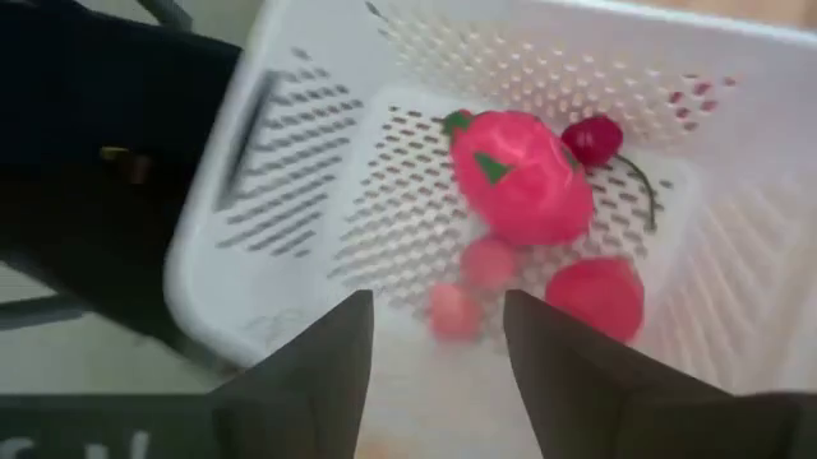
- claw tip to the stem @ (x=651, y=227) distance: 13 cm
